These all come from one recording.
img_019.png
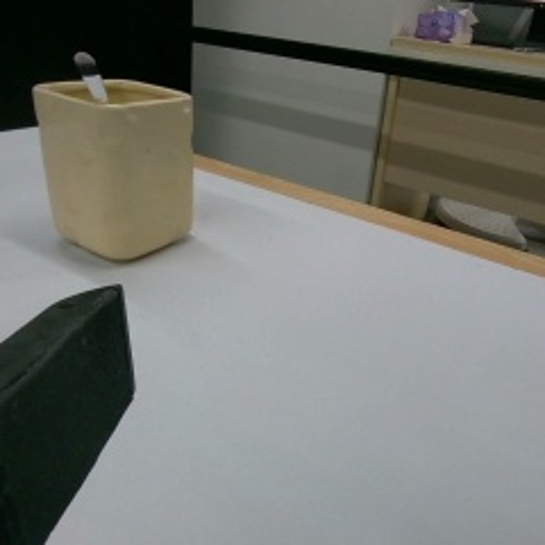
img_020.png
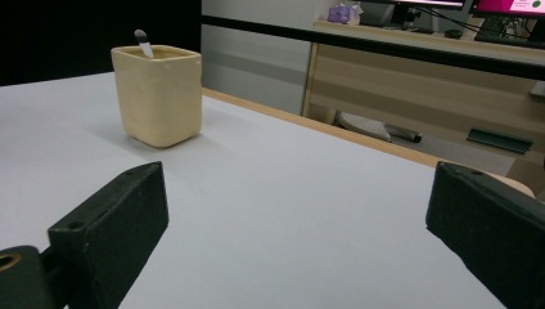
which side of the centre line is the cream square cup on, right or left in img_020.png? left
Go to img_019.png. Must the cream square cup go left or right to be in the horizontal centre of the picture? right
